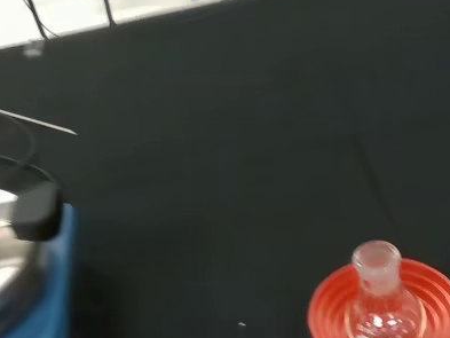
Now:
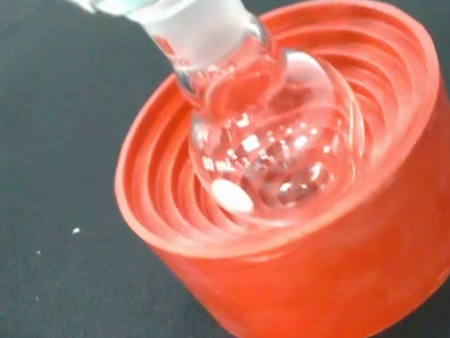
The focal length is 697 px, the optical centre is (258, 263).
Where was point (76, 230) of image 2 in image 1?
[240, 324]
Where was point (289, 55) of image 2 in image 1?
[404, 292]
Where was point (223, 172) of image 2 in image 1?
[365, 332]
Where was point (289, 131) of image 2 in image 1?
[398, 324]
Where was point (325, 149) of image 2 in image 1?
[410, 335]
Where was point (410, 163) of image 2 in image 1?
out of view
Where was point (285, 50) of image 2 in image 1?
[403, 289]
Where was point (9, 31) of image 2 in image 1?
[183, 175]
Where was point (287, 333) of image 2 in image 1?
out of view
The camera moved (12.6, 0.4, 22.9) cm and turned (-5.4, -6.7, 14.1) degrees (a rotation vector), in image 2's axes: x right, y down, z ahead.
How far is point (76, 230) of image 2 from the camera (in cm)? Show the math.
Same point in image 1: (240, 324)
Lens distortion: small
Corrected for the turn = (240, 324) rotated by (5.4, 6.7, -14.1) degrees = (328, 251)
Disparity in x = 328 - 76 = 252 px
Pixels from centre = 328 - 258 = 70 px
Depth = (focal length * move right - pixels from centre * move ahead) / disparity = (697 * 12.6 - 70 * 22.9) / 252 = (8782.2 - 1603) / 252 = 7179.2 / 252 = 28.5 cm
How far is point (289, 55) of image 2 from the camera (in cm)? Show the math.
Same point in image 1: (404, 292)
Lens distortion: small
Corrected for the turn = (404, 292) rotated by (5.4, 6.7, -14.1) degrees = (486, 179)
Disparity in x = 486 - 289 = 197 px
Pixels from centre = 486 - 258 = 228 px
Depth = (focal length * move right - pixels from centre * move ahead) / disparity = (697 * 12.6 - 228 * 22.9) / 197 = (8782.2 - 5221.2) / 197 = 3561 / 197 = 18.1 cm
